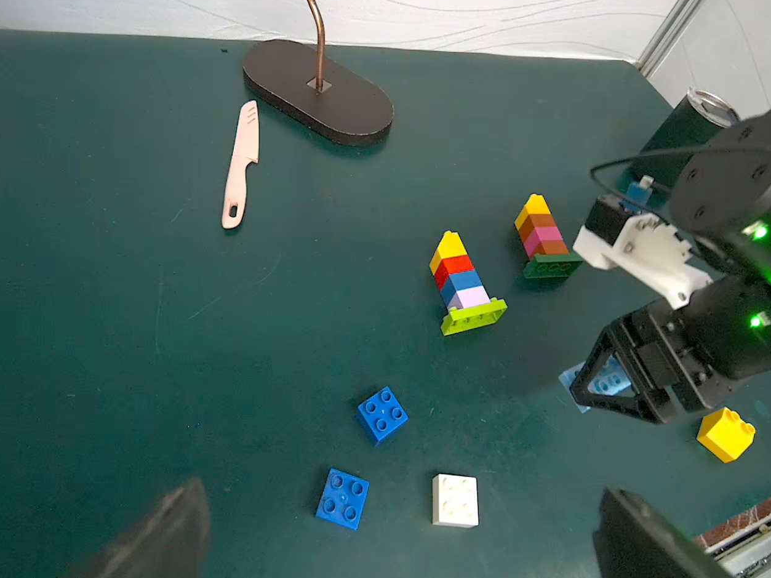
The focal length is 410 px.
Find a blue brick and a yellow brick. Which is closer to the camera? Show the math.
Blue brick: at (346, 489), depth ~ 31.3 cm
Yellow brick: at (727, 436), depth ~ 39.9 cm
Comparison: 31.3 < 39.9
Answer: blue brick
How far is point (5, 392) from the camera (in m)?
0.310
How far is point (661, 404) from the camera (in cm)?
27.0
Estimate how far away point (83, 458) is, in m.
0.300
